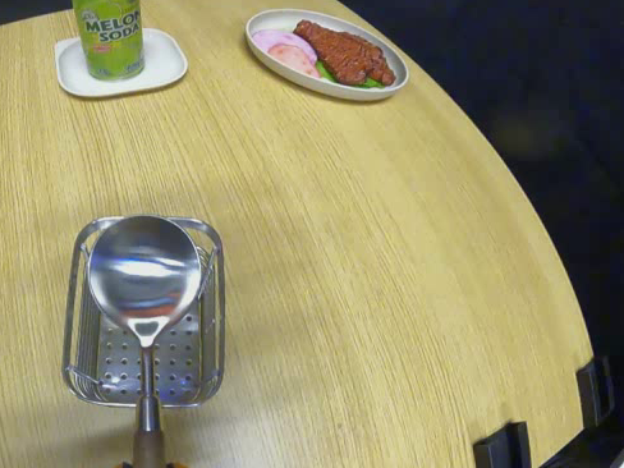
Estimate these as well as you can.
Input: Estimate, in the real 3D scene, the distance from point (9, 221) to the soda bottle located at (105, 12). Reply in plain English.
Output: About 9.2 inches, straight-line.
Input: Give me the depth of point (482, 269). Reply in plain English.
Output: The camera is 15.2 inches from point (482, 269).
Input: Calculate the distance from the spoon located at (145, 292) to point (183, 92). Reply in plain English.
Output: Close to 12.5 inches.
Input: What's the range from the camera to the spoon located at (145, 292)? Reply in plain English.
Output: About 6.0 inches from the camera.
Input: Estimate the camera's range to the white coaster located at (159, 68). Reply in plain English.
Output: The camera is 16.1 inches from the white coaster located at (159, 68).
